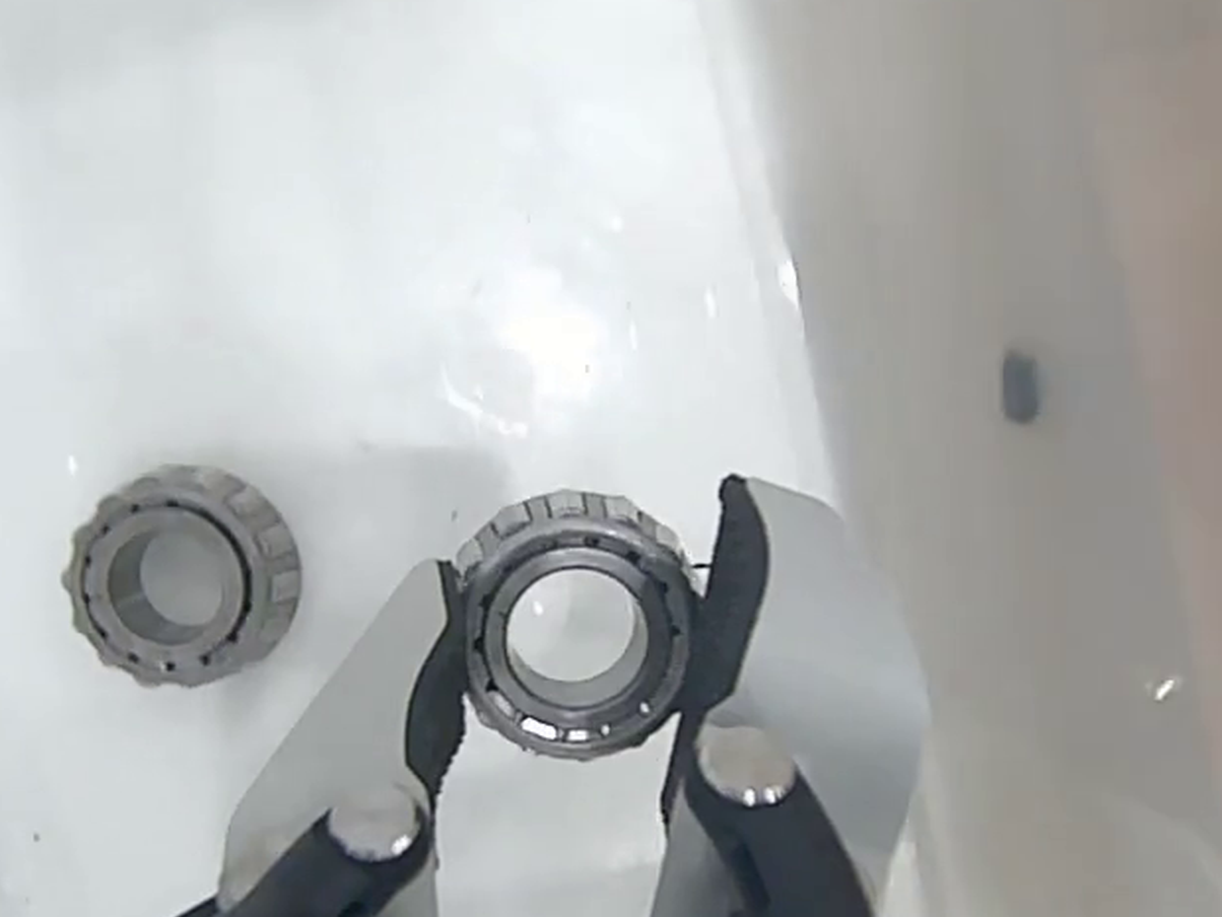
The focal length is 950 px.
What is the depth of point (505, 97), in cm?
16.1
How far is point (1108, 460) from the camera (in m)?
0.107
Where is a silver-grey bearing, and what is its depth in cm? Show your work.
Pixel: (190, 641)
Endpoints: (84, 634), (282, 520)
Apparent size = sqrt((282 - 84)^2 + (634 - 520)^2) = 228 px
Actual size ≈ 3.7 cm
Depth = focal length * actual size / apparent size = 950 * 3.7 / 228 = 15.4 cm
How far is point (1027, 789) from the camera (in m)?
0.149
